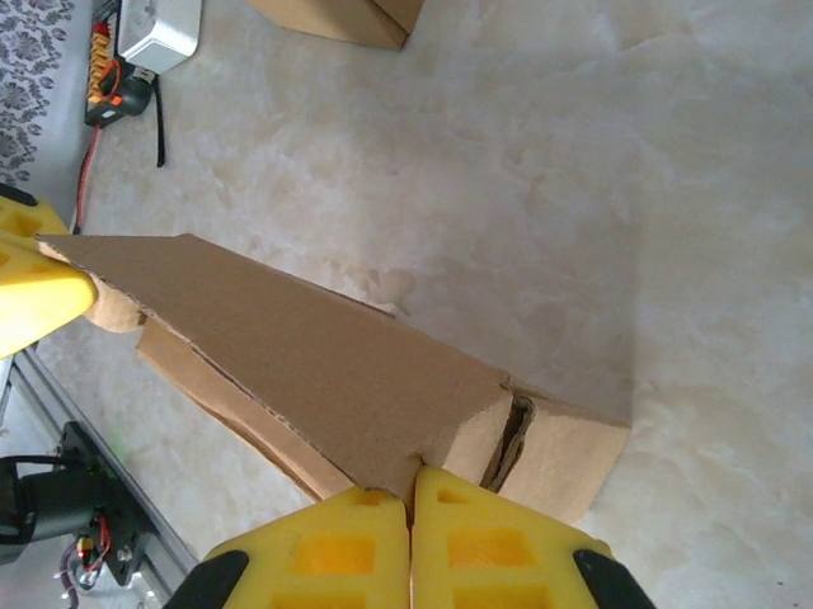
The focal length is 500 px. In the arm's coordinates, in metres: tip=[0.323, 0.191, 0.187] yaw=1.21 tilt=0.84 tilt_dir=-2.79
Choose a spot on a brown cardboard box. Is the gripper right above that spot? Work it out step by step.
Brown cardboard box: pixel (339, 392)
Going straight down, the gripper lands at: (517, 464)
Offset right in the image ≈ -0.015 m
Offset up in the image ≈ 0.019 m
Image right, in the arm's axes = (cos(yaw), sin(yaw)) = (cos(1.21), sin(1.21)) = (0.353, 0.936)
Image up, in the arm's axes = (-sin(yaw), cos(yaw)) = (-0.936, 0.353)
Move = offset right · image right + offset up · image up = -0.015 · (0.353, 0.936) + 0.019 · (-0.936, 0.353) = (-0.023, -0.007) m
New position = tip + move = (0.323, 0.191) + (-0.023, -0.007) = (0.300, 0.184) m
Length of the move = √((-0.023)² + (-0.007)²) = 0.024 m
Lined up (within 0.02 m)? 0.024 ≥ 0.02, so no
